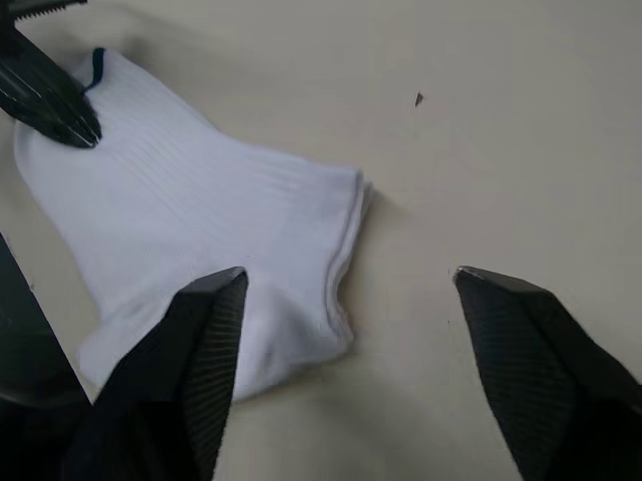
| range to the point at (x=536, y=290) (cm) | 7.7 |
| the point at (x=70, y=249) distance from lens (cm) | 16.8 |
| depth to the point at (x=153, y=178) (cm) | 17.1 |
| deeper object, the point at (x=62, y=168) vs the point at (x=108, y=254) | point at (x=62, y=168) |
